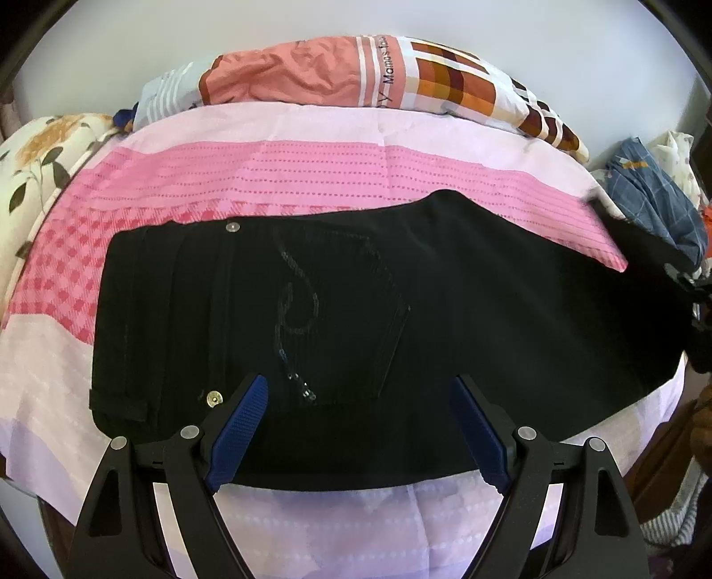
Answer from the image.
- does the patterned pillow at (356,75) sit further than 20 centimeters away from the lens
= Yes
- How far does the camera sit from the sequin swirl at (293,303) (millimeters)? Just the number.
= 160
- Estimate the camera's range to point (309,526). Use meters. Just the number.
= 0.112
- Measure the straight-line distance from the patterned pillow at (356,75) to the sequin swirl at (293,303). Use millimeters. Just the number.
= 412
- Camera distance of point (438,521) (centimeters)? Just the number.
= 11.6
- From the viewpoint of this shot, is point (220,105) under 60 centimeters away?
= Yes
